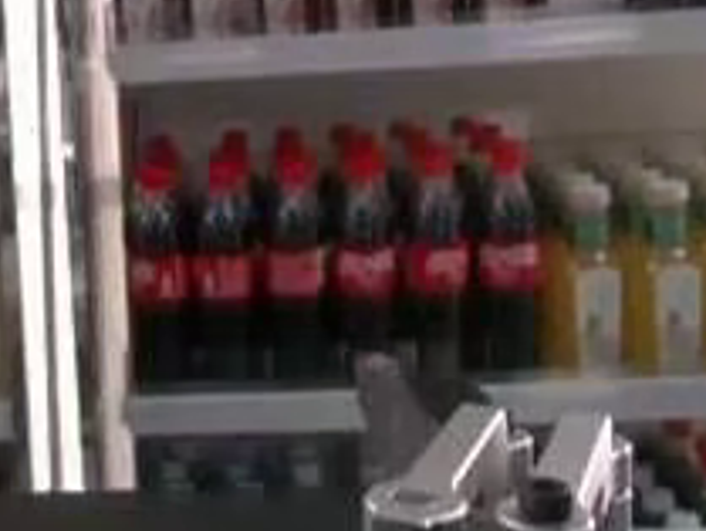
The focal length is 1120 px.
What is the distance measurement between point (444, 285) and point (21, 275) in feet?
1.387

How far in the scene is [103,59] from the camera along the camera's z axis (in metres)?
1.100

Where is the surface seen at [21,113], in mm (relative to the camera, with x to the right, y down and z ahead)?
(-302, -138, 990)

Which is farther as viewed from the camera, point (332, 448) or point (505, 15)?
point (332, 448)

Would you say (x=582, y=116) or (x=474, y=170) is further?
(x=582, y=116)

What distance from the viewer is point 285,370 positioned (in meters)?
1.177

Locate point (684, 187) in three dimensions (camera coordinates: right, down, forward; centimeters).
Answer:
(31.5, -8.0, 118.4)

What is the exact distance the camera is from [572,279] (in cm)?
117.2

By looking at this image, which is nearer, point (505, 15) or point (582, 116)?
point (505, 15)

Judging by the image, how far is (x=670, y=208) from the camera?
1173 mm

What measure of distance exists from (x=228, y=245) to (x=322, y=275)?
10.1 centimetres

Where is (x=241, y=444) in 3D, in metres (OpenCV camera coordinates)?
(-0.137, 0.212, 1.367)

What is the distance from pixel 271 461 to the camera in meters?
1.359

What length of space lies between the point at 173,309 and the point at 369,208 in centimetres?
22.3

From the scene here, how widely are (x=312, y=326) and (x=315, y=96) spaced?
0.388 m

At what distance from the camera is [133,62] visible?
3.604ft

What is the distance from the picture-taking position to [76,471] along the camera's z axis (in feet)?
3.447

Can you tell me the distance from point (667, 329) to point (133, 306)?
0.524 metres

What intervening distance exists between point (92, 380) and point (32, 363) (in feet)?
0.348

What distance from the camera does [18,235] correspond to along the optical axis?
992 millimetres

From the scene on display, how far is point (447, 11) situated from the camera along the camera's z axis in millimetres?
1173
